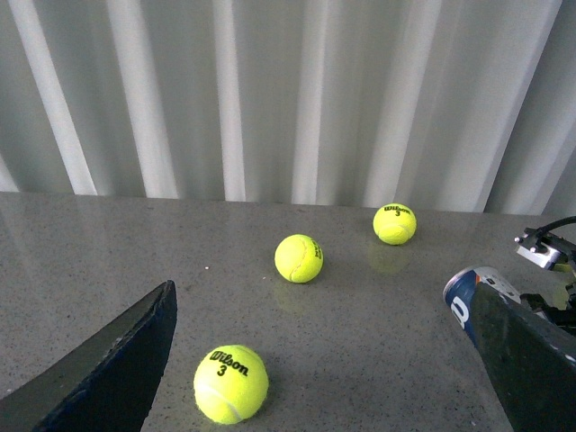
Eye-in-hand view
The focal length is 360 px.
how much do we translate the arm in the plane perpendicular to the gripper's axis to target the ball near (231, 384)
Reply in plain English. That's 5.7 centimeters left and 20.8 centimeters down.
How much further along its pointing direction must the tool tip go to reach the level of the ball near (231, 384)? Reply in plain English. 12.0 centimeters from the fingertips.
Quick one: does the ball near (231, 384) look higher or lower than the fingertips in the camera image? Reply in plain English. In the camera image, the ball near (231, 384) appears lower than the fingertips.
